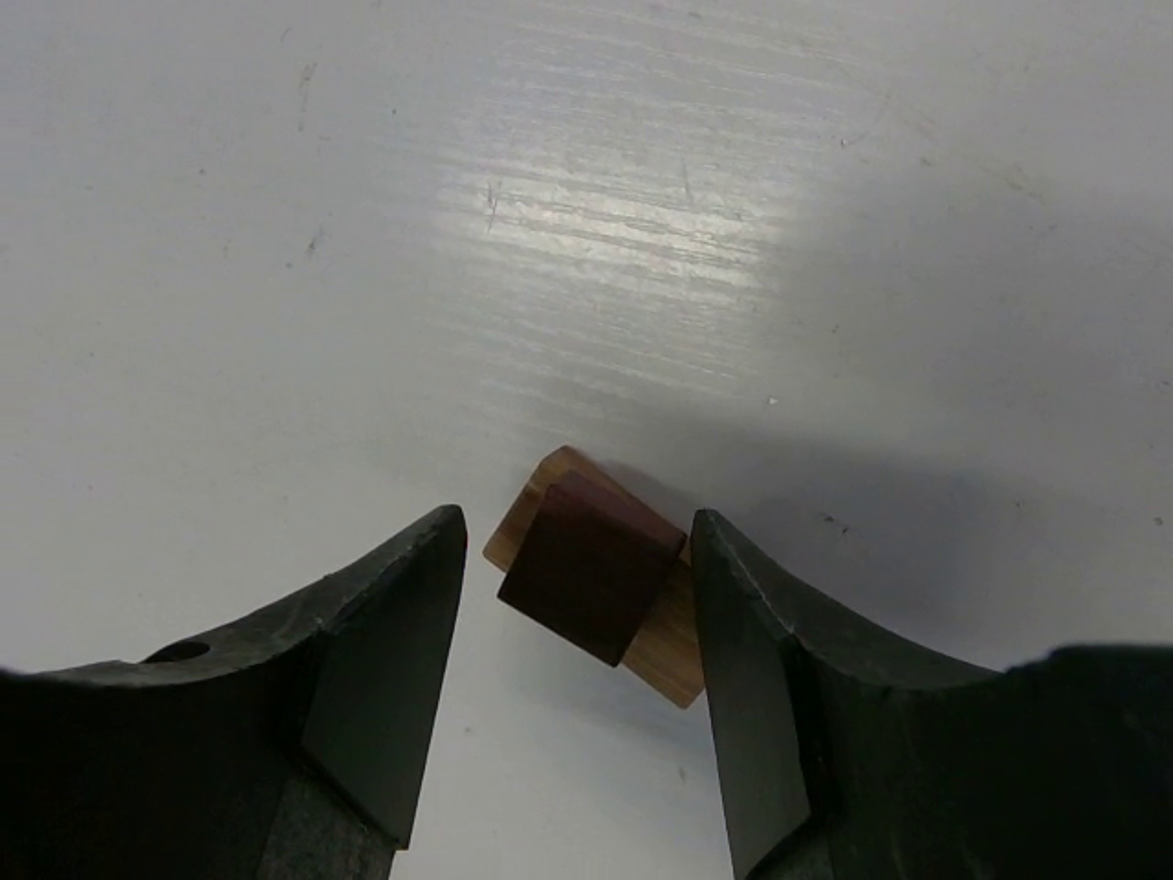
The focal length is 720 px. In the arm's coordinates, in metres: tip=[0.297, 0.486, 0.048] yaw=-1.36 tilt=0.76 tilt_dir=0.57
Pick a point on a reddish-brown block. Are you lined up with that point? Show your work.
Reddish-brown block: at (596, 558)
Where the gripper would land if it went straight down: (574, 527)
Error right in the image ≈ 0.007 m
Error up in the image ≈ -0.004 m
Image right, in the arm's axes = (cos(yaw), sin(yaw)) = (cos(-1.36), sin(-1.36)) = (0.209, -0.978)
Image up, in the arm's axes = (-sin(yaw), cos(yaw)) = (0.978, 0.209)
Move = error right × image right + error up × image up = 0.007 × (0.209, -0.978) + (-0.004) × (0.978, 0.209) = (-0.002, -0.008) m
Goal = tip + move = (0.297, 0.486) + (-0.002, -0.008) = (0.295, 0.478) m
Length of the move = √((-0.002)² + (-0.008)²) = 0.008 m
Lined up (within 0.02 m)? 0.008 < 0.02, so yes
